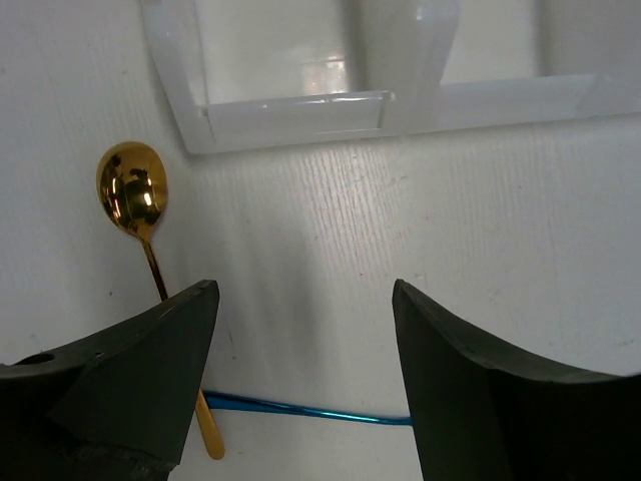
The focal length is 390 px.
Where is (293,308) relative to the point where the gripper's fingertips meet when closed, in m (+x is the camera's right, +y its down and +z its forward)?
(-0.011, 0.023, 0.106)

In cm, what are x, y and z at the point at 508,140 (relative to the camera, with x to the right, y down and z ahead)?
(12.5, -7.0, 25.9)

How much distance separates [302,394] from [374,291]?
84mm

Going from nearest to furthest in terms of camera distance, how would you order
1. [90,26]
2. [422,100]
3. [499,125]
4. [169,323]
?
[169,323] < [422,100] < [90,26] < [499,125]

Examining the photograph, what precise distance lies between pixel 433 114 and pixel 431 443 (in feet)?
0.55

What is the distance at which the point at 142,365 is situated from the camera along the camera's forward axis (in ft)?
0.28

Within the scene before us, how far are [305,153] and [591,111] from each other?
17.3 cm

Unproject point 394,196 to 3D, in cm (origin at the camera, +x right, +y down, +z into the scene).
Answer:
(4.7, -3.2, 25.5)

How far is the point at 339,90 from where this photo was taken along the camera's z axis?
24.1 centimetres

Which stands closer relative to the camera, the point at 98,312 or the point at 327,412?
the point at 98,312

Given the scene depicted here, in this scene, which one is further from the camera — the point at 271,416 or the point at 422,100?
the point at 271,416

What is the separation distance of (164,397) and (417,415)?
71 millimetres

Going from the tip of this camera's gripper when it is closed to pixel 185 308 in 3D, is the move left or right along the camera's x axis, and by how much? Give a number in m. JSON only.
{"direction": "left", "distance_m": 0.033}

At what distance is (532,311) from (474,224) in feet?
0.26

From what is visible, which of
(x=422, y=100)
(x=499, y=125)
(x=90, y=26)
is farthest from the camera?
(x=499, y=125)

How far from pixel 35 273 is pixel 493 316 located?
297mm

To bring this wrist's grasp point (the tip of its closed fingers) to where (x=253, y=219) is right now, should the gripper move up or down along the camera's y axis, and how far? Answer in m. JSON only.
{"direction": "up", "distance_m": 0.033}

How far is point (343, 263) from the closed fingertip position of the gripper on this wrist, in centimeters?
10.8

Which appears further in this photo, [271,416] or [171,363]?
[271,416]

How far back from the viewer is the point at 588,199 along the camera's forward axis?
27.2cm

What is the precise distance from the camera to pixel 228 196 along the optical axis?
242 mm

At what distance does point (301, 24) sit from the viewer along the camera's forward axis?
23.4 centimetres

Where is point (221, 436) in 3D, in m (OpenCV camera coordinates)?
(-0.066, 0.126, 0.259)

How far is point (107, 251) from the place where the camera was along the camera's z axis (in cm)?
23.7

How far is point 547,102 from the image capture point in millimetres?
218

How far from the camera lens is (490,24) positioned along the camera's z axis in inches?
9.75

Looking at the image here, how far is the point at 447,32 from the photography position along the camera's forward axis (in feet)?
0.56
